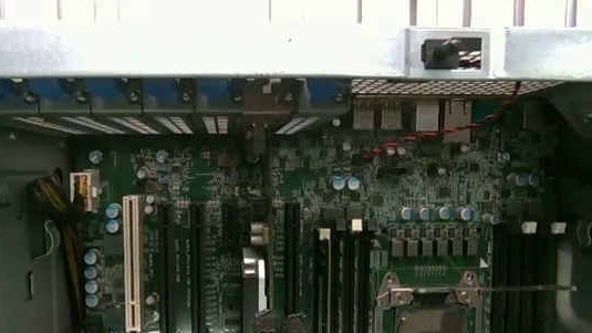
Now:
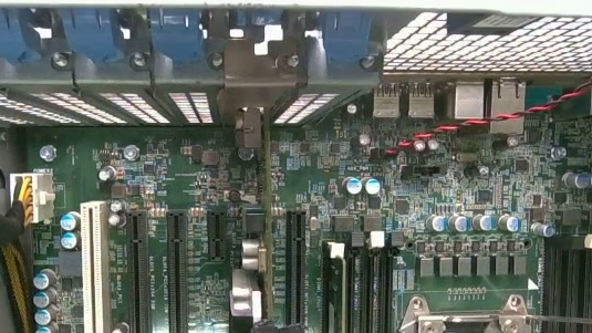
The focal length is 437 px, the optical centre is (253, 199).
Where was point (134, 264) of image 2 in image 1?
[164, 245]
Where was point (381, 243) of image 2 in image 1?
[359, 229]
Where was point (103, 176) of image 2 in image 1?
[140, 175]
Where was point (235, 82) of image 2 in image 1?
[249, 111]
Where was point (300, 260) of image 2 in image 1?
[295, 242]
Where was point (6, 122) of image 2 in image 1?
[68, 133]
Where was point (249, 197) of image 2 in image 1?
[255, 191]
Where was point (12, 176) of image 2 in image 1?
[72, 175]
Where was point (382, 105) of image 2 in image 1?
[360, 119]
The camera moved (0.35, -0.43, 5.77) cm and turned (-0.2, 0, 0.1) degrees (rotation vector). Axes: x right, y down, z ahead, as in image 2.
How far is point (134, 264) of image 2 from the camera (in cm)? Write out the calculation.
In image 1: (164, 245)
Lens distortion: small
Without the rotation = (164, 245) rotated by (0.2, 0, -0.1) degrees = (164, 244)
Shift in x = 164 - 134 = 30 px
Pixels from centre = 164 - 253 = -89 px
Depth = (focal length * move right - pixels from centre * move ahead) / shift = (437 * 0.35 - (-89) * 5.77) / 30 = (152.95 - (-513.53)) / 30 = 666.48 / 30 = 22.2 cm
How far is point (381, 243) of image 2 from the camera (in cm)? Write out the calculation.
In image 1: (359, 229)
Lens distortion: small
Without the rotation = (359, 229) rotated by (0.2, 0, -0.1) degrees = (359, 227)
Shift in x = 359 - 381 = -22 px
Pixels from centre = 359 - 253 = 106 px
Depth = (focal length * move right - pixels from centre * move ahead) / shift = (437 * 0.35 - 106 * 5.77) / (-22) = (152.95 - 611.62) / (-22) = -458.67 / (-22) = 20.8 cm
